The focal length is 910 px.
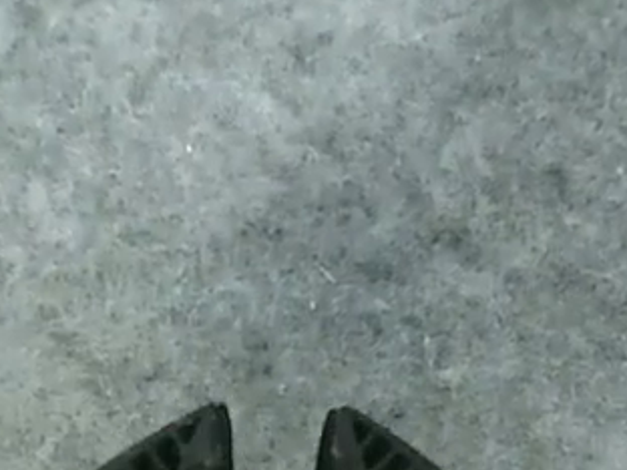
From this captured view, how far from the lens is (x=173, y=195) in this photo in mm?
146

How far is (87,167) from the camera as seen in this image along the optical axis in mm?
144

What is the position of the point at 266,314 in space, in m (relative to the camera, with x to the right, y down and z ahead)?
(-0.008, 0.013, 0.148)

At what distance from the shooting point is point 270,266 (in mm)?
148

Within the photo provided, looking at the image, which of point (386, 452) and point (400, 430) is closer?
point (386, 452)

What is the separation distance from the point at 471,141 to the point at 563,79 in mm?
19

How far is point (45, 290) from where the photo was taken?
14.3 centimetres

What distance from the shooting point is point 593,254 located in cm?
15.6

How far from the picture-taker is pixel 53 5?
0.468 ft

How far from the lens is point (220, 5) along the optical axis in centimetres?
14.7

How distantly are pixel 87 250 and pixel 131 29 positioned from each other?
0.116ft

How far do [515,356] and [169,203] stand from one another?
6.3cm

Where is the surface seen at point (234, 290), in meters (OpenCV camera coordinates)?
(-0.013, 0.009, 0.147)

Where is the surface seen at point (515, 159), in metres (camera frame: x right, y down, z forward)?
(0.033, -0.012, 0.154)

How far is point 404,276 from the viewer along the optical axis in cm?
15.1

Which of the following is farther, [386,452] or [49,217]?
[49,217]

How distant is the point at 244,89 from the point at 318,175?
0.018 metres

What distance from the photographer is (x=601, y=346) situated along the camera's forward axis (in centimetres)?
15.6

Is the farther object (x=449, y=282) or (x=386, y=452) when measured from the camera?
(x=449, y=282)

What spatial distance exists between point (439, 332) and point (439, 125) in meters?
0.034

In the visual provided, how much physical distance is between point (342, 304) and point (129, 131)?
0.145ft
